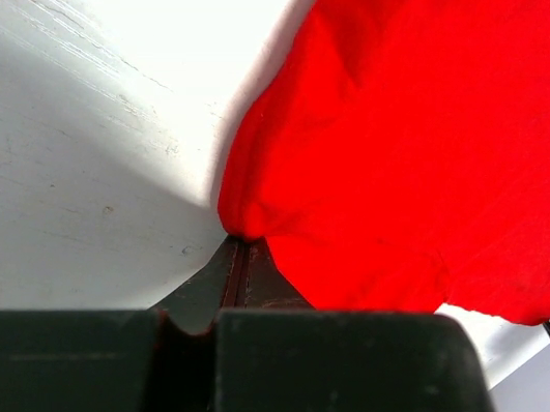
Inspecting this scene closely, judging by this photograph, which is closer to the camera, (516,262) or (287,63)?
(287,63)

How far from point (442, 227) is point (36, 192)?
0.597 ft

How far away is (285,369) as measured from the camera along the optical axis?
0.105 ft

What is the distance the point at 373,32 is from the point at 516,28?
0.217 ft

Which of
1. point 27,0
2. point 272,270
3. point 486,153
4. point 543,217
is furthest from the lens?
point 543,217

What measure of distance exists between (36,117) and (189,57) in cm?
3.8

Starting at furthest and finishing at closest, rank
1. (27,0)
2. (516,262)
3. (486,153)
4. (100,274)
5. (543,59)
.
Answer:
1. (516,262)
2. (486,153)
3. (543,59)
4. (100,274)
5. (27,0)

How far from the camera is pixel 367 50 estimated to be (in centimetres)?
11.3

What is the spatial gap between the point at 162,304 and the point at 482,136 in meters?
0.15

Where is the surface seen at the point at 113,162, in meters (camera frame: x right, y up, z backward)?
(-0.043, 0.012, -0.106)

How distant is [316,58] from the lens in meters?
0.11

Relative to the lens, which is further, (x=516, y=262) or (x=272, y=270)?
(x=516, y=262)

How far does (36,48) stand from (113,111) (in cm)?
2.1

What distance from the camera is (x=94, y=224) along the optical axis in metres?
0.12

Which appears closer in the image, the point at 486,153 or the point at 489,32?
the point at 489,32

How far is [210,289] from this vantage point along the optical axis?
3.62 inches

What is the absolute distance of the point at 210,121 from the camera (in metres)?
0.11

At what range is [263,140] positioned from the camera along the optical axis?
118mm

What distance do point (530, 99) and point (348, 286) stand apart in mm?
116

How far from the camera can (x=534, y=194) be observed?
0.24m

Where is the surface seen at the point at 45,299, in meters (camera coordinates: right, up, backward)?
(-0.073, -0.030, -0.126)

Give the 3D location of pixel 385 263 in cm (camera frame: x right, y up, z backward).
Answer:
(5.6, -2.9, -20.8)

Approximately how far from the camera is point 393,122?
0.14 meters
